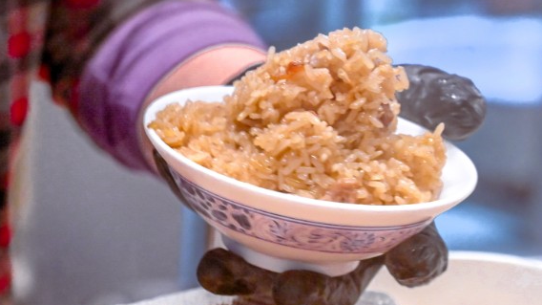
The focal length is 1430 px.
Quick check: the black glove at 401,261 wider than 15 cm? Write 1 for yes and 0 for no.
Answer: 0
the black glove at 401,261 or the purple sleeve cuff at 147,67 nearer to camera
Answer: The black glove
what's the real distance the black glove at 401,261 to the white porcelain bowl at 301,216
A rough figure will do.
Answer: 6 cm
